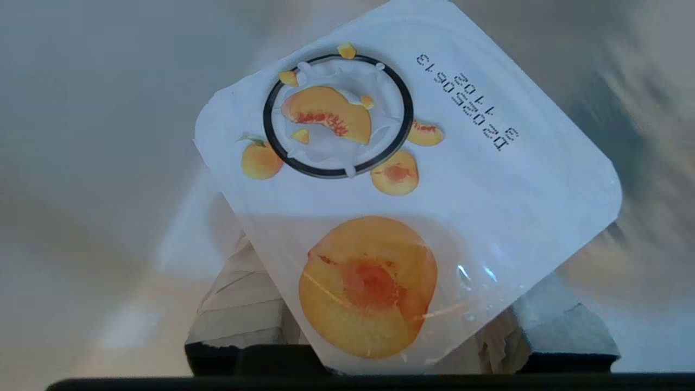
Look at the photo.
please estimate depth for the spot at pixel 130,51
Measure in inches.
Answer:
9.2 in
please estimate depth for the spot at pixel 103,164
Measure in inches.
Answer:
7.8 in
please estimate depth for the spot at pixel 65,172
Measure in inches.
Answer:
7.9 in
